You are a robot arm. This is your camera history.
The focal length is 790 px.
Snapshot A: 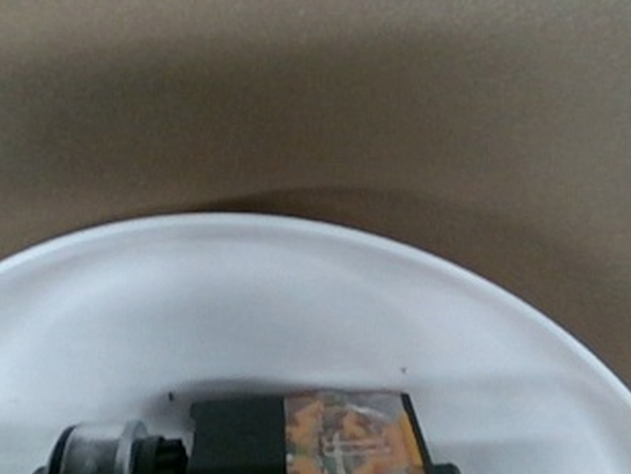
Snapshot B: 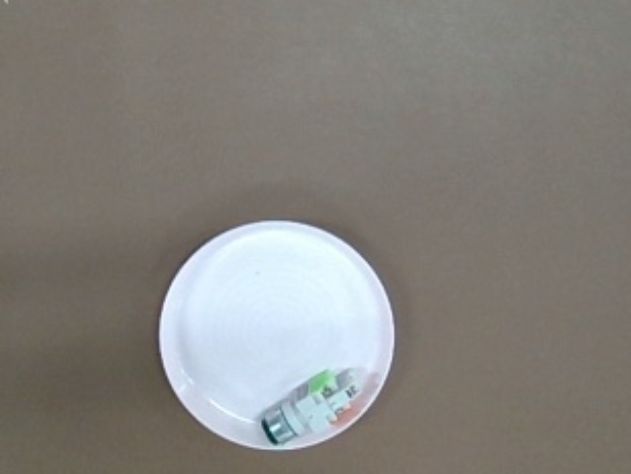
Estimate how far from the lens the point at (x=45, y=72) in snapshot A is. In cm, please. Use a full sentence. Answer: Looking through the camera, the point at (x=45, y=72) in snapshot A is about 14.8 centimetres away.
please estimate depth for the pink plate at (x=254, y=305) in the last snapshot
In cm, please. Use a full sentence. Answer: The depth at the pink plate at (x=254, y=305) in the last snapshot is 63.4 centimetres.
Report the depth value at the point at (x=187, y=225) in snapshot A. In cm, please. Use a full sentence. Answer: Along the camera's viewing axis, the point at (x=187, y=225) in snapshot A is 13.8 centimetres out.
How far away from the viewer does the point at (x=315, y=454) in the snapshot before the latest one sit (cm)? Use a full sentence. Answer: The distance between the lens and the point at (x=315, y=454) in the snapshot before the latest one is 13.9 centimetres.
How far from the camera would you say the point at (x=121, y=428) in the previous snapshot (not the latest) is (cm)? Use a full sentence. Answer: The point at (x=121, y=428) in the previous snapshot (not the latest) appears at a camera distance of 14.3 centimetres.
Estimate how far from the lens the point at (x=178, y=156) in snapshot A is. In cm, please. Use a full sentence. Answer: The point at (x=178, y=156) in snapshot A is at a depth of 15.1 centimetres.
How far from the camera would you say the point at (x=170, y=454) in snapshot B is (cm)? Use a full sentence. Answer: The depth of the point at (x=170, y=454) in snapshot B is 65.5 centimetres.
